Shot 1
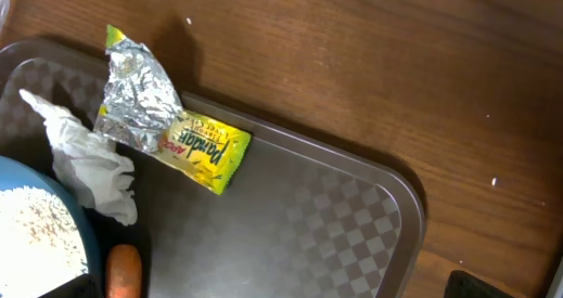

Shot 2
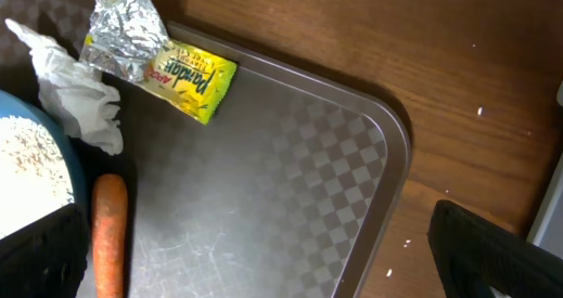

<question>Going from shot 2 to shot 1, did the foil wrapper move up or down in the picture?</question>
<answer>down</answer>
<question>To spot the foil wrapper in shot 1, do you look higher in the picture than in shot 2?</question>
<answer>no</answer>
